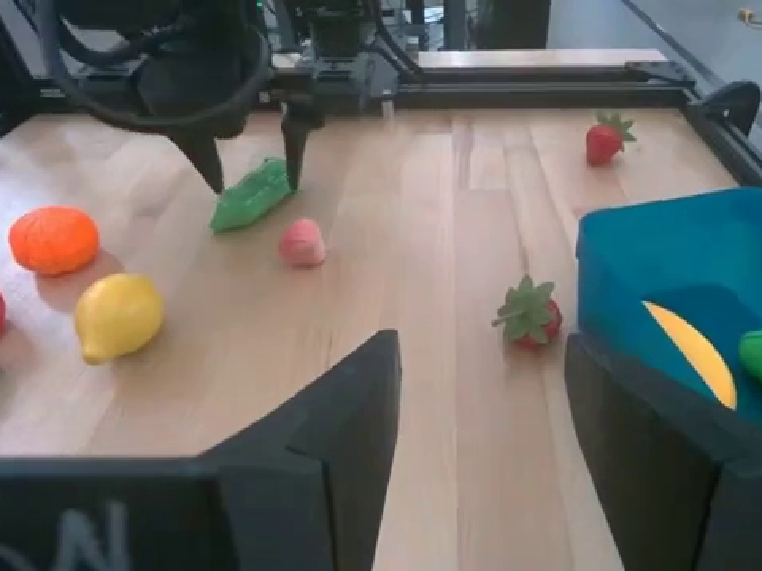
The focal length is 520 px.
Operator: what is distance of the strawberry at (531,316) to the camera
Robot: 29.3 centimeters.
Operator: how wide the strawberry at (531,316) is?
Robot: 3.5 centimeters.
